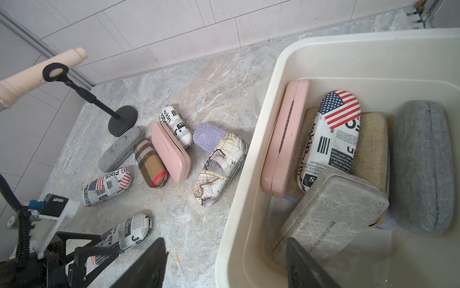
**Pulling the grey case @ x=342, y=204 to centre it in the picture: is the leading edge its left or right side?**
Left.

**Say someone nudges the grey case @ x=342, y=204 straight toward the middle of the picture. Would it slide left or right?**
Left.

